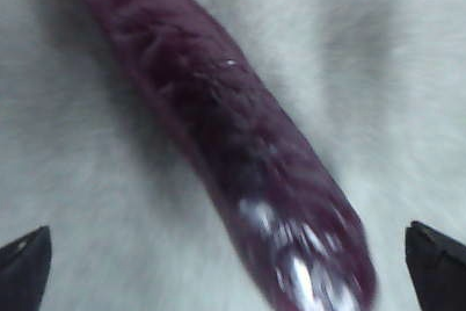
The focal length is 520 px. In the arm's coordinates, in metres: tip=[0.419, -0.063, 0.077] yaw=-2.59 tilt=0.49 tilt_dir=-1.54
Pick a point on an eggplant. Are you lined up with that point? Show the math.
Eggplant: at (210, 117)
Going straight down, the gripper lands at: (185, 218)
Gap right in the picture ≈ 0.002 m
Gap up in the picture ≈ 0.034 m
Picture right, in the arm's axes = (cos(yaw), sin(yaw)) = (cos(-2.59), sin(-2.59)) = (-0.852, -0.524)
Picture up, in the arm's axes = (-sin(yaw), cos(yaw)) = (0.524, -0.852)
Move = gap right × picture right + gap up × picture up = 0.002 × (-0.852, -0.524) + 0.034 × (0.524, -0.852) = (0.016, -0.030) m
Goal = tip + move = (0.419, -0.063) + (0.016, -0.030) = (0.435, -0.093) m
Distance to move = √(0.016² + (-0.030)²) = 0.034 m
Lined up (within 0.02 m)? 0.034 ≥ 0.02, so no
